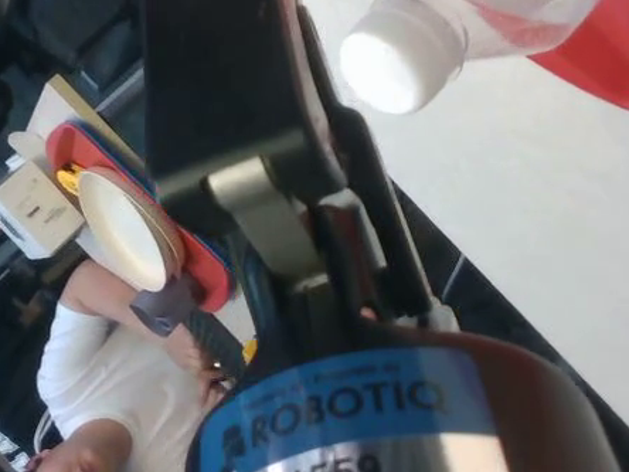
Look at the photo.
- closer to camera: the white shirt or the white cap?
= white cap
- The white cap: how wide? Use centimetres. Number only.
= 3.1
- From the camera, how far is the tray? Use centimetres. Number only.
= 46.7
